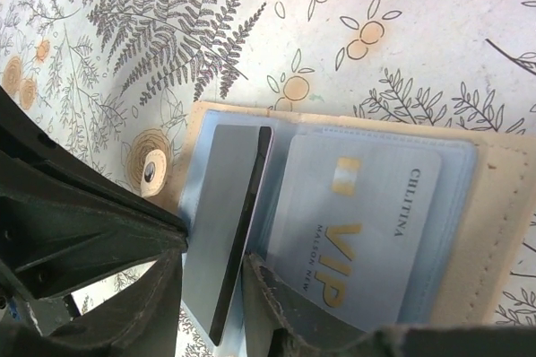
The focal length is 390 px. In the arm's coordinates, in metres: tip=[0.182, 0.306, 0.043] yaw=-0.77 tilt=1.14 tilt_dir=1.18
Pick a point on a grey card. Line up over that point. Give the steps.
Grey card: pixel (228, 198)
Where the gripper would land: (228, 259)
Offset right in the image ≈ 0.000 m
Offset up in the image ≈ 0.025 m
Image right, in the arm's axes = (cos(yaw), sin(yaw)) = (cos(-0.77), sin(-0.77)) = (0.718, -0.696)
Image up, in the arm's axes = (-sin(yaw), cos(yaw)) = (0.696, 0.718)
Move = offset right * image right + offset up * image up = 0.000 * (0.718, -0.696) + 0.025 * (0.696, 0.718) = (0.017, 0.018) m
Target = tip + move = (0.182, 0.306) + (0.017, 0.018) = (0.199, 0.324) m
Distance to move = sqrt(0.017^2 + 0.018^2) = 0.025 m
Lined up before the move (within 0.02 m)? 0.025 >= 0.02, so no
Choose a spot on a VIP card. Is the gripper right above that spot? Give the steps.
VIP card: pixel (358, 225)
Where the gripper would land: (228, 259)
Offset right in the image ≈ 0.055 m
Offset up in the image ≈ 0.009 m
Image right, in the arm's axes = (cos(yaw), sin(yaw)) = (cos(-0.77), sin(-0.77)) = (0.718, -0.696)
Image up, in the arm's axes = (-sin(yaw), cos(yaw)) = (0.696, 0.718)
Move = offset right * image right + offset up * image up = 0.055 * (0.718, -0.696) + 0.009 * (0.696, 0.718) = (0.046, -0.032) m
Target = tip + move = (0.182, 0.306) + (0.046, -0.032) = (0.228, 0.274) m
Distance to move = sqrt(0.046^2 + (-0.032)^2) = 0.056 m
Lined up (within 0.02 m)? 0.056 >= 0.02, so no
